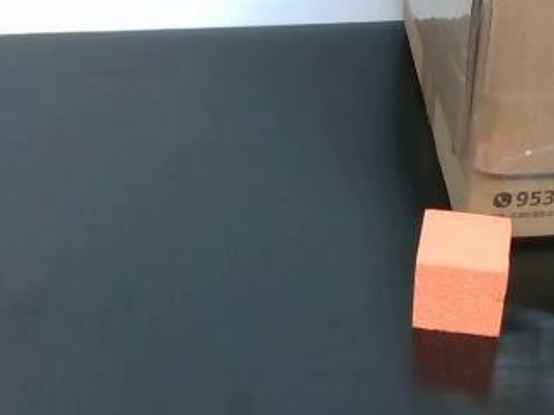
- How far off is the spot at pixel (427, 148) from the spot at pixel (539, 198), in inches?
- 4 in
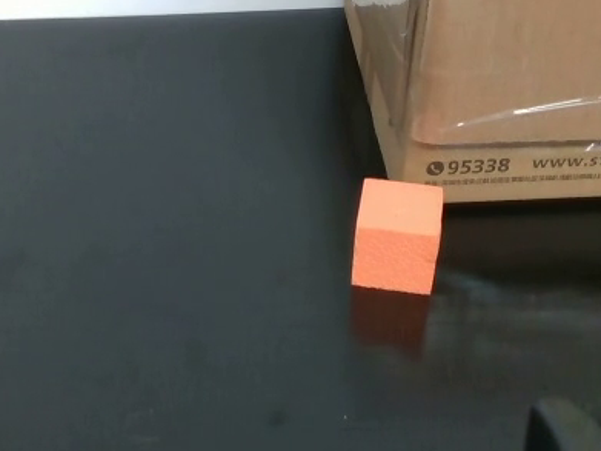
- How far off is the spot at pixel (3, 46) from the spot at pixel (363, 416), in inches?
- 14 in
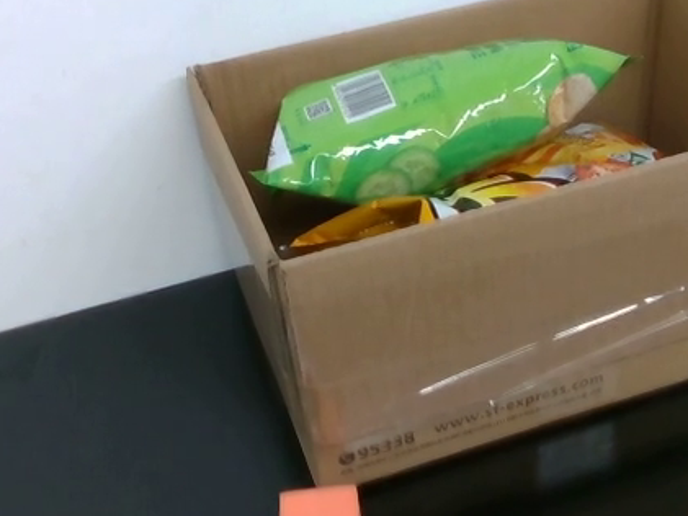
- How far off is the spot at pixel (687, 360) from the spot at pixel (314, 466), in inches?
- 8 in
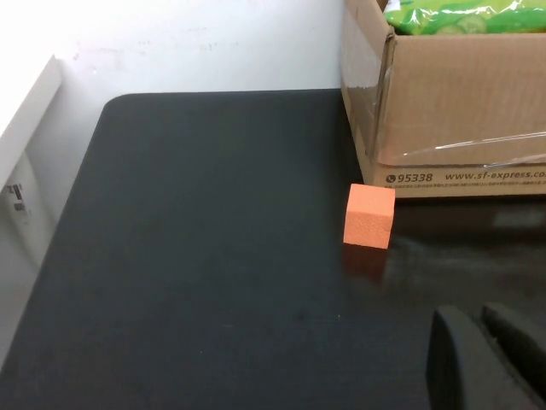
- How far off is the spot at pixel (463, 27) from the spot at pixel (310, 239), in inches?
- 10 in
